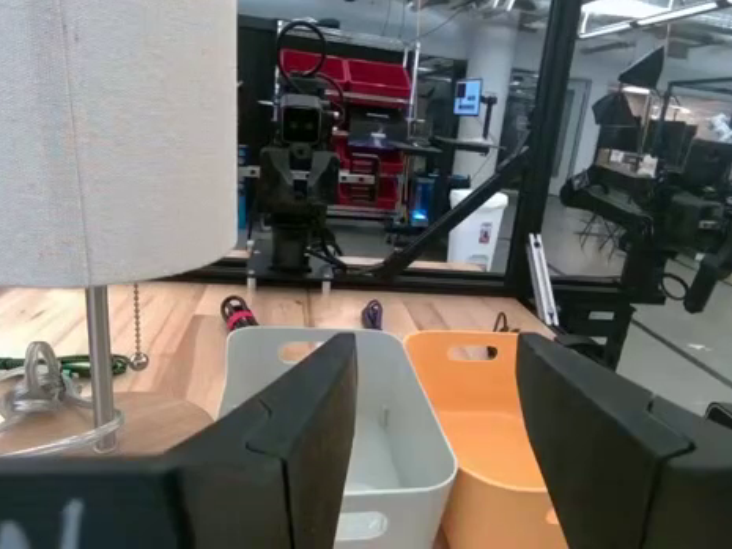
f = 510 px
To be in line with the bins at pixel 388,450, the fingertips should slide 0.7 inches left.
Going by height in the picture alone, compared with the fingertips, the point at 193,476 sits lower.
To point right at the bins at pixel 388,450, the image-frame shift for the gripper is down.
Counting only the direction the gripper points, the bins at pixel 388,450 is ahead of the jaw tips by 9.8 inches.
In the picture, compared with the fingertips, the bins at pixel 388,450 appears lower.
